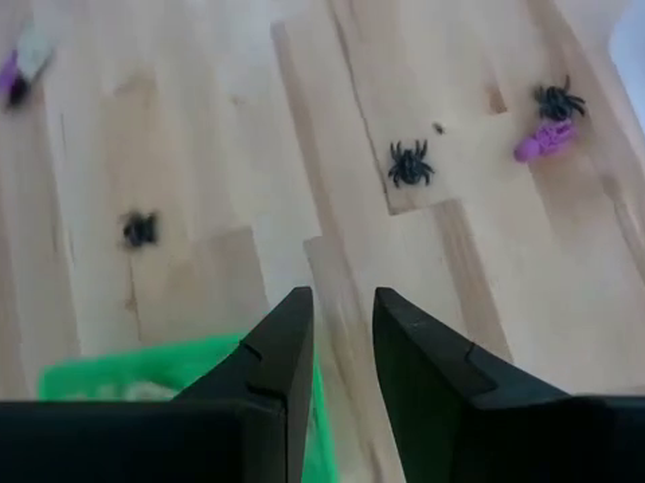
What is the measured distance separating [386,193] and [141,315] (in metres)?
0.177

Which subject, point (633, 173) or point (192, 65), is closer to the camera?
point (633, 173)

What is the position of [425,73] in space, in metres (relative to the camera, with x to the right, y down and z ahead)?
(0.066, -0.108, 0.280)

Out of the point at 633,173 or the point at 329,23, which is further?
the point at 329,23

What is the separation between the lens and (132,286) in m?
0.286

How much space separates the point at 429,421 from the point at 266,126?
0.811 ft

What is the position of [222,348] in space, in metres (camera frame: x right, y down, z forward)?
(-0.053, 0.057, 0.229)

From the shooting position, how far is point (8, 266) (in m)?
0.300

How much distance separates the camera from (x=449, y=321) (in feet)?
0.844

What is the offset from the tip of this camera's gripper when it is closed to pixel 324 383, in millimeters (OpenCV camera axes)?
(-6, 67, 151)

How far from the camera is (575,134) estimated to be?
261 millimetres

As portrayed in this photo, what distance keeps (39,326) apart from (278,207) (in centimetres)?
18.5

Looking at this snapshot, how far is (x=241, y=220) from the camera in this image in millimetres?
282

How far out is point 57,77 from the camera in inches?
12.46

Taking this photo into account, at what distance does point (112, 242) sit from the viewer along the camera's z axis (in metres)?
0.292

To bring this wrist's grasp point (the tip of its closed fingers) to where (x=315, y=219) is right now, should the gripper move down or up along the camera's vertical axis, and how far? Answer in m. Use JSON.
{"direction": "up", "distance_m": 0.032}

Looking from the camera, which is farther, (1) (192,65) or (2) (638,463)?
(1) (192,65)

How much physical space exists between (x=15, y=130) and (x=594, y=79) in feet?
1.304

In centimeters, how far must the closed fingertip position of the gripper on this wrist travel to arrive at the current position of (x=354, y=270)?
15.9

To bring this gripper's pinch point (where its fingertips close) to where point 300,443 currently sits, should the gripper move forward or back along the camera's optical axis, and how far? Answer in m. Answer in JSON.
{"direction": "back", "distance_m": 0.031}

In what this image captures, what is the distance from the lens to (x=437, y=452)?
0.070 m

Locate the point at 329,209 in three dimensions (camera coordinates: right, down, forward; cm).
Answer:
(0.4, -2.0, 27.5)

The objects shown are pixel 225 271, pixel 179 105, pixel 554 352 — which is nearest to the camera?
pixel 554 352

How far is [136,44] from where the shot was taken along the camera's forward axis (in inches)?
12.25

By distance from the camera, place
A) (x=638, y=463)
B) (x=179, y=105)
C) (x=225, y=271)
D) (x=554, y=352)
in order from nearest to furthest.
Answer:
1. (x=638, y=463)
2. (x=554, y=352)
3. (x=225, y=271)
4. (x=179, y=105)

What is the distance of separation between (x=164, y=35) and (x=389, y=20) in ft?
0.524

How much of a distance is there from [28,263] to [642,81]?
1.355ft
